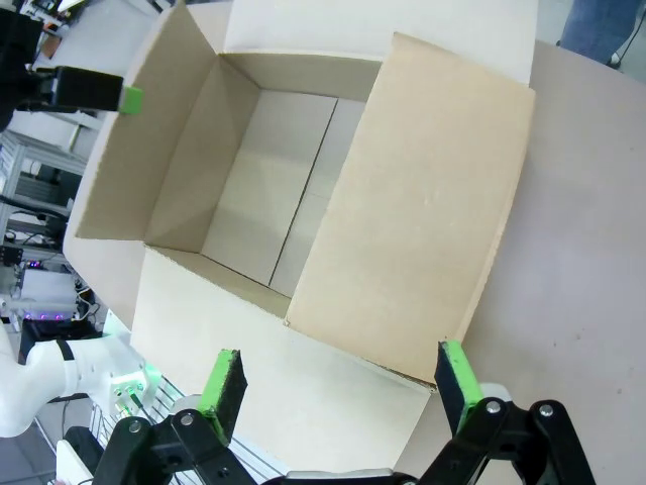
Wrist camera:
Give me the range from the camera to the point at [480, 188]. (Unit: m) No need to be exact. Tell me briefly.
Seen from the camera, the point at [480, 188] lies at a depth of 0.24 meters.
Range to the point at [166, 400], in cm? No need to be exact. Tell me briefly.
The range from the camera to the point at [166, 400] is 67 centimeters.
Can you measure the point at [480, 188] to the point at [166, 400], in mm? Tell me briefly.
The distance from the point at [480, 188] to the point at [166, 400] is 719 millimeters.
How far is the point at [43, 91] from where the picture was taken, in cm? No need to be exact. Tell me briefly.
The z-distance from the camera to the point at [43, 91] is 19 centimeters.
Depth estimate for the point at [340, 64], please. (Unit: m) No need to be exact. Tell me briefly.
The estimated depth of the point at [340, 64] from the camera is 0.33 meters.
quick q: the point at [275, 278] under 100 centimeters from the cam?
yes
